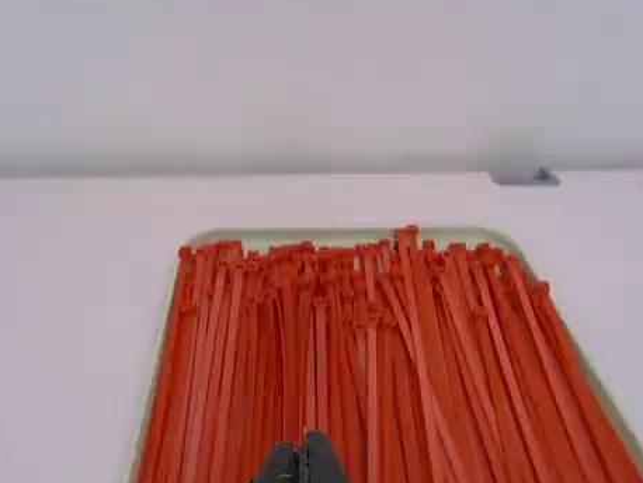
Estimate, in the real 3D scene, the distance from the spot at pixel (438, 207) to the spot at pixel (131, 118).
About 12.1 in.
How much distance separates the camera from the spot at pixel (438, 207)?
About 20.0 in.
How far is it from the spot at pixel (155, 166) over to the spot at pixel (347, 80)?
About 8.3 in.
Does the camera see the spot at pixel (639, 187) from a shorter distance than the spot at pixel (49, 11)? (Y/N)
N.
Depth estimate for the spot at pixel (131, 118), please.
About 20.9 in.
